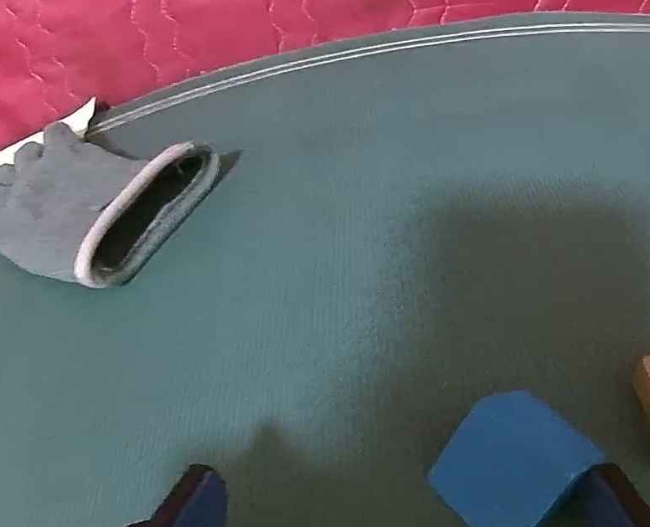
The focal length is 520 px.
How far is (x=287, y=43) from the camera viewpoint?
369mm

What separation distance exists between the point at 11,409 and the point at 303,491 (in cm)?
13.3

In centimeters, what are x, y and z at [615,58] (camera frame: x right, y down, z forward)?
(17.5, -13.6, 26.9)

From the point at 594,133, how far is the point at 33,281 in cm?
28.3

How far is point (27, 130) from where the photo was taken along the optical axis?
0.391 m

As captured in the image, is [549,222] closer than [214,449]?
No

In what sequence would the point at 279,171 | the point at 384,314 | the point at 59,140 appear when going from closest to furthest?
the point at 384,314, the point at 279,171, the point at 59,140

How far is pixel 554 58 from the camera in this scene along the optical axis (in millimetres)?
280

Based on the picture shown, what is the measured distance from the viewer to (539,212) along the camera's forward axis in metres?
0.182

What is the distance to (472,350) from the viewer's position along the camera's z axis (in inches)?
5.70

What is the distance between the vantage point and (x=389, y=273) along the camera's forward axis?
176mm

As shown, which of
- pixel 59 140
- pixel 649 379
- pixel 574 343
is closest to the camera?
pixel 649 379

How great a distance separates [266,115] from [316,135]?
4.9 cm

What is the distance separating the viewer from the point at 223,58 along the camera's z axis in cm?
37.3

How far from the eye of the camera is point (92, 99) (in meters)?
0.374

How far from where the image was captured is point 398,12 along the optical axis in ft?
1.167

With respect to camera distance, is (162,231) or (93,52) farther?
(93,52)

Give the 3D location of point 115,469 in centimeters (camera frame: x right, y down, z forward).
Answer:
(-6.9, 6.2, 14.5)

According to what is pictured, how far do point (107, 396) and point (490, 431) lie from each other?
130 millimetres

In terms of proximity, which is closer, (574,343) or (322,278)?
(574,343)

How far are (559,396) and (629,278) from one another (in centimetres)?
5.4

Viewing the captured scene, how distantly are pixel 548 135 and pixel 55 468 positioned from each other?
0.243 m

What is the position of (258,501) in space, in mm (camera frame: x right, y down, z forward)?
(-19, 63, 127)
